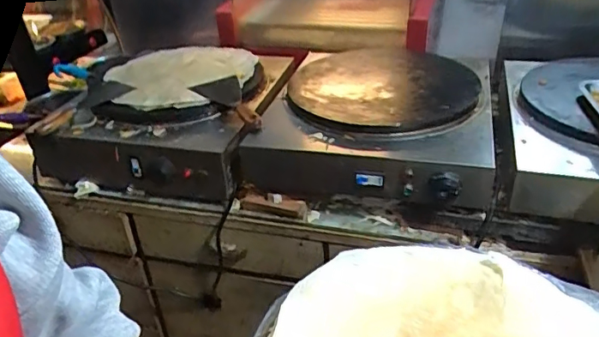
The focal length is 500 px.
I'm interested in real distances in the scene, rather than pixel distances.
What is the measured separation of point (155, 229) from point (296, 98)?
0.405 m

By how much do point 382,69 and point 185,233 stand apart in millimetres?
533

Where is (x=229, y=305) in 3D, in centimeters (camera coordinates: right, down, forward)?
(-16.4, 32.0, 117.8)

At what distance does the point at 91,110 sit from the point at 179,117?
214 mm

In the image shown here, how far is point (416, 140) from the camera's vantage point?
2.800ft

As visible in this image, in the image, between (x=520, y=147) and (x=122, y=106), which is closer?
(x=520, y=147)

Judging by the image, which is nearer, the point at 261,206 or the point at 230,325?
the point at 261,206

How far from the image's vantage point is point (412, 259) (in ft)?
2.009

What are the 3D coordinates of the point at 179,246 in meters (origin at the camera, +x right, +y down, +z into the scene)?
(-0.251, 0.163, 1.055)

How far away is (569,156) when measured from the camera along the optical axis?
806 millimetres

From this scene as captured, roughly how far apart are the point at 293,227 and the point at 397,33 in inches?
20.37

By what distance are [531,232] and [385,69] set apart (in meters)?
0.447

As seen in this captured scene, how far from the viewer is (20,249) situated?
28.7 cm

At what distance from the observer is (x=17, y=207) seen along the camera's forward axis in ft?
0.924

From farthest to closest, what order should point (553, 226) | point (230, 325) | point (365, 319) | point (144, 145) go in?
point (230, 325)
point (144, 145)
point (553, 226)
point (365, 319)

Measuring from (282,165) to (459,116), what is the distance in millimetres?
327

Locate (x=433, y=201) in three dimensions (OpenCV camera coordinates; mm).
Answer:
(225, 55, 848)

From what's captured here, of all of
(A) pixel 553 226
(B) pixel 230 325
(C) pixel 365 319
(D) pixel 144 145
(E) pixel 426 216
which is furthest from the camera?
(B) pixel 230 325

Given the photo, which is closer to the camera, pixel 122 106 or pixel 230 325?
pixel 122 106

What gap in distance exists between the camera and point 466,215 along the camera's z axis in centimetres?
84.2

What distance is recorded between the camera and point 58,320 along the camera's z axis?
0.337 meters

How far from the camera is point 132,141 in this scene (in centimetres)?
98.9

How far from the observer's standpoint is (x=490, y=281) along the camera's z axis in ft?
1.898
